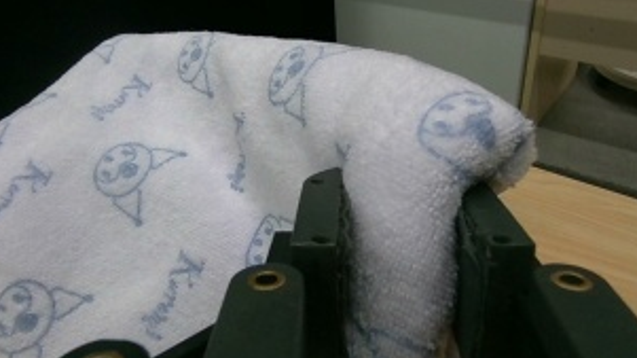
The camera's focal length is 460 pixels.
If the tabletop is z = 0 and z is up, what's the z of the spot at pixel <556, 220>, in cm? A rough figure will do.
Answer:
0
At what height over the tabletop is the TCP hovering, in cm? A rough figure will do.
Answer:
23
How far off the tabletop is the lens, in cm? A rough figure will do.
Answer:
30
